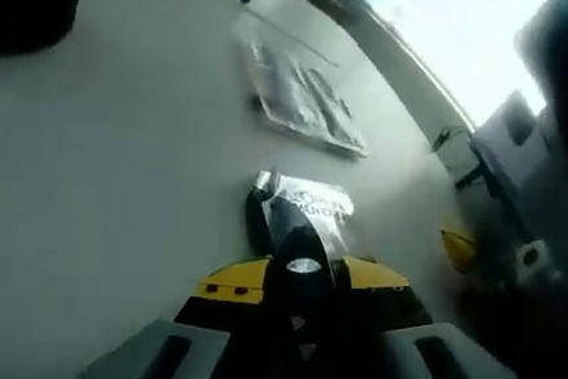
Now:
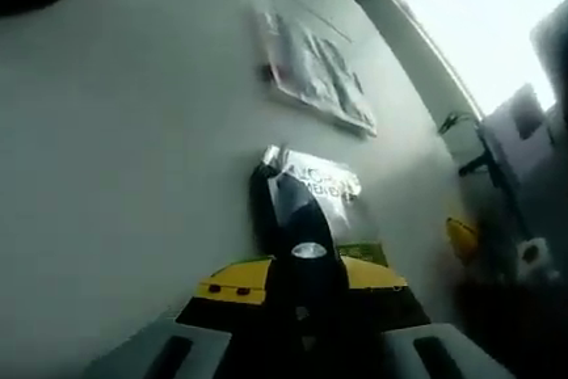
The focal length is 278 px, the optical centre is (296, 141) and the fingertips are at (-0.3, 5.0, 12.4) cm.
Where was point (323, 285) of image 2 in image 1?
[319, 294]
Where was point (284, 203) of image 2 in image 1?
[277, 224]
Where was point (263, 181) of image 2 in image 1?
[257, 205]
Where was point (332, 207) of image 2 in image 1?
[325, 227]
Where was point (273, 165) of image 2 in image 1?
[266, 190]
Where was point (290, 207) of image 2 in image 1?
[284, 228]
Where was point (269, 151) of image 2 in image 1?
[261, 177]
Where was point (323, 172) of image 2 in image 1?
[315, 194]
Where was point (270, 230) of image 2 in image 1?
[265, 248]
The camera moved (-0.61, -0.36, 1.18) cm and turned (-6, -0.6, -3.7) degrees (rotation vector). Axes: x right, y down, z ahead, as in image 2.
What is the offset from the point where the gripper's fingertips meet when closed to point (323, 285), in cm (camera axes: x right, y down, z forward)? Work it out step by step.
Match in image 1: (319, 294)
Lens distortion: too large to triangulate
Depth ≈ 9.9 cm
Right of the camera ≈ 1.1 cm
Down from the camera ≈ 5.7 cm
From the fingertips = (right, down, depth) - fingertips = (1.1, 5.7, 9.9) - (-0.3, 5.0, 12.4) = (1.4, 0.7, -2.5) cm
Between the fingers? yes
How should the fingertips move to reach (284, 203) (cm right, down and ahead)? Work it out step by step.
Match in image 1: (277, 224)
Lens distortion: small
Corrected for the turn = (277, 224) rotated by (6, 0.6, 3.7) degrees = (276, 192)
Shift in y = 192 - 203 = -11 px
Pixels from centre = 192 - 141 = 51 px
Depth = (focal length × move down - pixels from centre × move ahead) / shift = (278 × (-0.36) - 51 × 1.18) / (-11) = (-100.08 - 60.18) / (-11) = -160.26 / (-11) = 14.6 cm
Right of the camera = (x - centre x) × depth / focal length = (284 - 296) × 14.6 / 278 = -0.6 cm
Down from the camera = (y - centre y) × depth / focal length = (203 - 141) × 14.6 / 278 = 3.3 cm
From the fingertips = (right, down, depth) - fingertips = (-0.6, 3.3, 14.6) - (-0.3, 5.0, 12.4) = (-0.3, -1.7, 2.2) cm
Between the fingers? no
